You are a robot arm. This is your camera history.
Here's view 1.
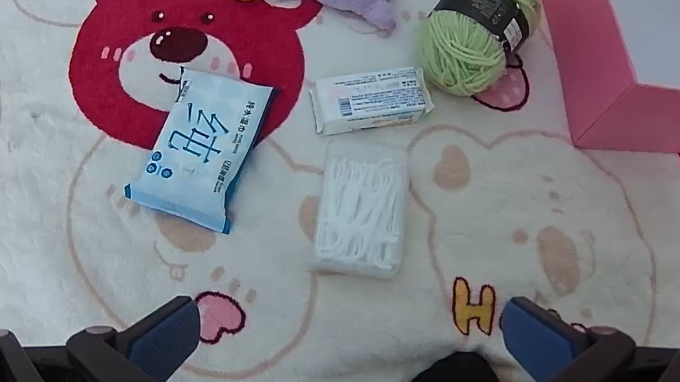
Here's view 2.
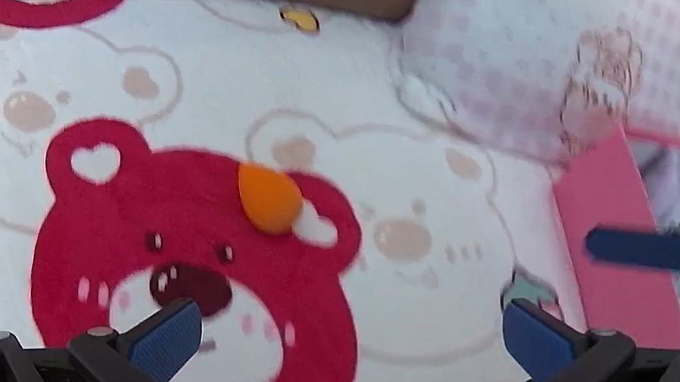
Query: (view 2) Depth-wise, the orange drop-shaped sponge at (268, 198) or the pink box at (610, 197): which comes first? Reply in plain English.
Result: Closer: the orange drop-shaped sponge
